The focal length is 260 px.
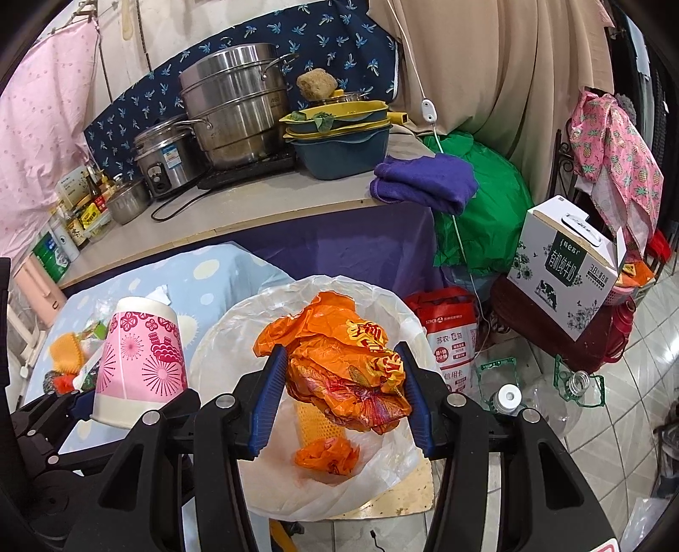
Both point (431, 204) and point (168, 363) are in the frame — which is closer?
point (168, 363)

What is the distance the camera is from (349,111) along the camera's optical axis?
553 millimetres

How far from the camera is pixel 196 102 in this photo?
0.45 m

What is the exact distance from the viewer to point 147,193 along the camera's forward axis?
706 mm

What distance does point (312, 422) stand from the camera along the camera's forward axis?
0.40 m

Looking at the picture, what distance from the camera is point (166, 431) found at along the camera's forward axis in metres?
0.06

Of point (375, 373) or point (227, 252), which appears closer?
point (375, 373)

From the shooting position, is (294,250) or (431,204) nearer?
(431,204)

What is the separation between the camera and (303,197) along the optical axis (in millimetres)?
473

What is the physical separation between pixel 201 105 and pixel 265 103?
0.16 m

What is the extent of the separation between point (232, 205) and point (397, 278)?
44.3 centimetres

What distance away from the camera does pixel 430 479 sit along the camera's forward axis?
32.2cm

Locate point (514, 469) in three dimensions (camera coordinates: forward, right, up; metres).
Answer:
(0.049, 0.050, -0.053)

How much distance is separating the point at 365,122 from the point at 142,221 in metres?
0.70

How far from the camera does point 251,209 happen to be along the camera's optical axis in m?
0.48

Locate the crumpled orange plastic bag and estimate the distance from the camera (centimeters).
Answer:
(348, 370), 10.0 centimeters

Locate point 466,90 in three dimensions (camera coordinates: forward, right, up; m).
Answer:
(0.559, 0.374, 0.584)

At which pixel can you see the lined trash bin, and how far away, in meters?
(382, 306), 0.270 meters

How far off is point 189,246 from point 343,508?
52.4cm
